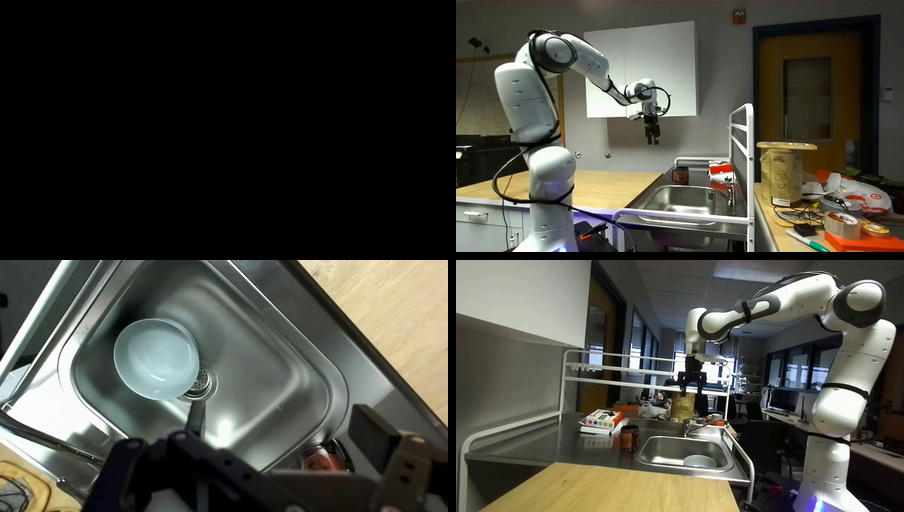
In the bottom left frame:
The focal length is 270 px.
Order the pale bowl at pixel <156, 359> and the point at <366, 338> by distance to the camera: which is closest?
the point at <366, 338>
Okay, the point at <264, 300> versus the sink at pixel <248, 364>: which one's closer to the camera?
the point at <264, 300>
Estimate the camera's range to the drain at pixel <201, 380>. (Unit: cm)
64.5 cm
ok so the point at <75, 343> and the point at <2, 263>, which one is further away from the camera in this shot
the point at <2, 263>
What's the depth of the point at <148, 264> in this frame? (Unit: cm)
42.3 cm
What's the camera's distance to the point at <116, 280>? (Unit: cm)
42.9 cm
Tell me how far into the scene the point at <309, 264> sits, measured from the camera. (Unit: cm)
40.3 cm
